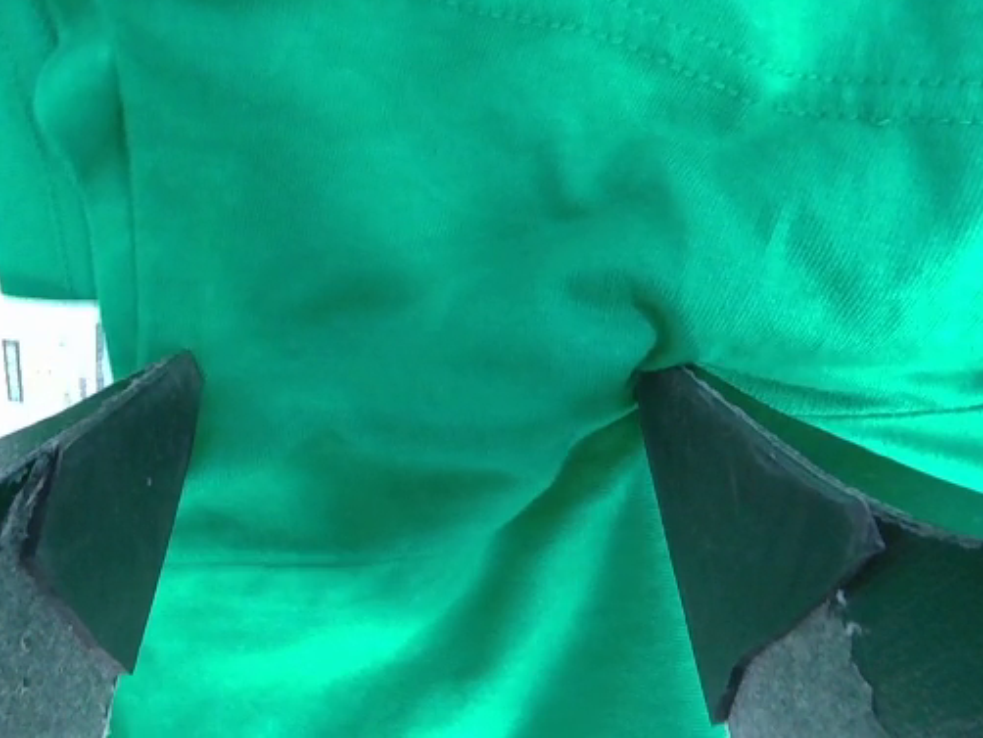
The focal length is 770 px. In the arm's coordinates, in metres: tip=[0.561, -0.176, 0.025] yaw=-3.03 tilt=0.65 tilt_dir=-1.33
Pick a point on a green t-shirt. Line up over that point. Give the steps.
Green t-shirt: at (443, 116)
Where the gripper would land: (413, 367)
Offset right in the picture: about 0.007 m
Offset up in the picture: about 0.047 m
Picture right, in the arm's axes = (cos(yaw), sin(yaw)) = (cos(-3.03), sin(-3.03)) = (-0.994, -0.111)
Picture up, in the arm's axes = (-sin(yaw), cos(yaw)) = (0.111, -0.994)
Move = offset right * picture right + offset up * picture up = 0.007 * (-0.994, -0.111) + 0.047 * (0.111, -0.994) = (-0.002, -0.047) m
Target = tip + move = (0.561, -0.176) + (-0.002, -0.047) = (0.559, -0.223) m
Distance to move = sqrt((-0.002)^2 + (-0.047)^2) = 0.047 m
Lined up before the move (within 0.02 m)? 0.047 >= 0.02, so no
